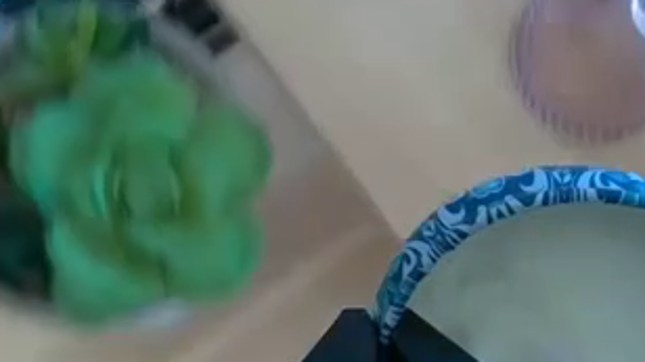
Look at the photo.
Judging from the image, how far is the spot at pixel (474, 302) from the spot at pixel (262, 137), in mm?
164 mm
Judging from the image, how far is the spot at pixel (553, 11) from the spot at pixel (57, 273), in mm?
216 mm
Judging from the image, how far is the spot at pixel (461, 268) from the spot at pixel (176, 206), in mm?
153 mm
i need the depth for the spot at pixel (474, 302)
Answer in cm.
10.8 cm
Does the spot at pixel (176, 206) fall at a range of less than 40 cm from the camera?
Yes
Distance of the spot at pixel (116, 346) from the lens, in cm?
36.5 cm
